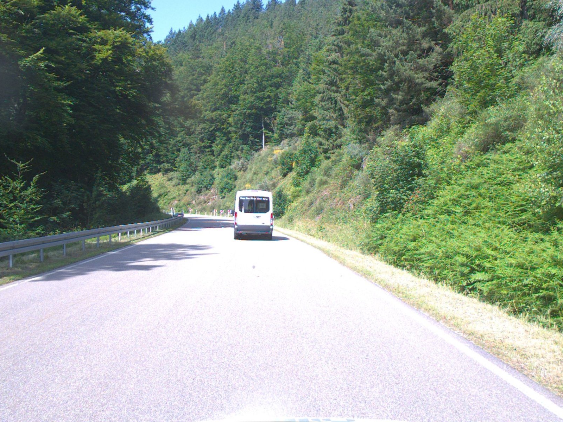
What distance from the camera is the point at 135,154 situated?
4537 cm

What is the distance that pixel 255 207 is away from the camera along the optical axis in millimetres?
28324

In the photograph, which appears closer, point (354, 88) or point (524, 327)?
point (524, 327)

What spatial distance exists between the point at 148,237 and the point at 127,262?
553 inches

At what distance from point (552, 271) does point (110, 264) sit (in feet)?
36.9

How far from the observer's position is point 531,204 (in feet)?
40.5

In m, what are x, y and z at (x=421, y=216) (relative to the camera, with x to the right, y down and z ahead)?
(5.26, 0.19, 21.39)

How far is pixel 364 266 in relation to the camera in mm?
15635

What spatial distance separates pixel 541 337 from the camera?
7.04 meters

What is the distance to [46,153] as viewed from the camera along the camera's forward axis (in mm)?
42340

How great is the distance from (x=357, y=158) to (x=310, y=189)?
8.56 metres

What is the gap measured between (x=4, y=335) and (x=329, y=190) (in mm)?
48502

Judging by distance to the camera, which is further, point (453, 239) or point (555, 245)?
point (453, 239)

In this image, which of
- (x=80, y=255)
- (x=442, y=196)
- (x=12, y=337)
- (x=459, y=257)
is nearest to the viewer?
(x=12, y=337)

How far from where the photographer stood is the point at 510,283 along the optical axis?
10468 mm

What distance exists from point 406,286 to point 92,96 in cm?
3483

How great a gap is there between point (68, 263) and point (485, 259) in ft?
36.6

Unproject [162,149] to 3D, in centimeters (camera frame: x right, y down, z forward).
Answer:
(-1009, -497, 4809)

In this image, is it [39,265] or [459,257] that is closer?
[459,257]

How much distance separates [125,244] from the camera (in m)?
23.7

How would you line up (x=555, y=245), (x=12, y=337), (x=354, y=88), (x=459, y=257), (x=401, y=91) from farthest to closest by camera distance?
1. (x=354, y=88)
2. (x=401, y=91)
3. (x=459, y=257)
4. (x=555, y=245)
5. (x=12, y=337)

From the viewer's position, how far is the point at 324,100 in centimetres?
6980

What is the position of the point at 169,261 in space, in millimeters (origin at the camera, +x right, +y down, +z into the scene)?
(-3385, 1437, 17080)
